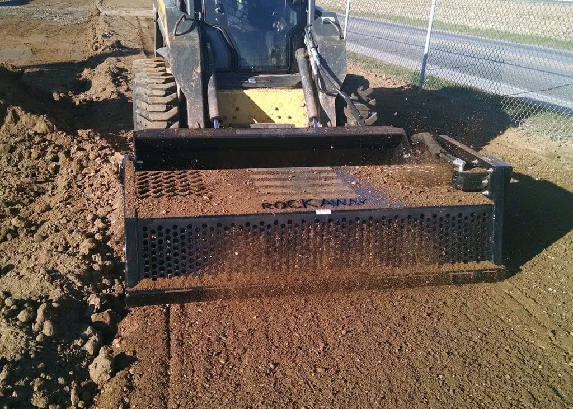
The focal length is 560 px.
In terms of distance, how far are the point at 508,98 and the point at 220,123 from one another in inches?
247

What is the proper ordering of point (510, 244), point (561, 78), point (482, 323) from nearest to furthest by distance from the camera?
point (482, 323), point (510, 244), point (561, 78)

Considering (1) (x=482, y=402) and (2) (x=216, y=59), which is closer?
(1) (x=482, y=402)

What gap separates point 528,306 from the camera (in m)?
4.15

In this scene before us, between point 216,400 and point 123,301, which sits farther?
point 123,301

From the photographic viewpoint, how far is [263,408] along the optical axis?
3.11 metres

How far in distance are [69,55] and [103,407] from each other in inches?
545

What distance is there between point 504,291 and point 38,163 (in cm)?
542

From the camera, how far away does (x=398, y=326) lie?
12.6ft

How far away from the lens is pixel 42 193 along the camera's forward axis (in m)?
6.15

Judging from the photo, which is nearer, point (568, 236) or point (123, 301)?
point (123, 301)

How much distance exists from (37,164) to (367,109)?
398cm

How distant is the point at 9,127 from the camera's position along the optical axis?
24.5ft

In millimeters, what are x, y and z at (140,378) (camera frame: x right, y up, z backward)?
(-868, -1033, -3340)

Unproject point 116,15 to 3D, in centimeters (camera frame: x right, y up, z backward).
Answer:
(-721, 801, -2383)

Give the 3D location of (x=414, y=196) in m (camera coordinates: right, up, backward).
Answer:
(0.97, 0.06, -4.26)

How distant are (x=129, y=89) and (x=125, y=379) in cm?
830

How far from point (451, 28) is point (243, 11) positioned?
1391 centimetres

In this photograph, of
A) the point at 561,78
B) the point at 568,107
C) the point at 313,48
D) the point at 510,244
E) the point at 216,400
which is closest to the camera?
the point at 216,400

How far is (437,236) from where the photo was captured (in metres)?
4.18

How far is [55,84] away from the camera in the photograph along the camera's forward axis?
37.6 feet

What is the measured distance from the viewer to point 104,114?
29.6ft

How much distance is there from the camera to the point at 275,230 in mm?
3982
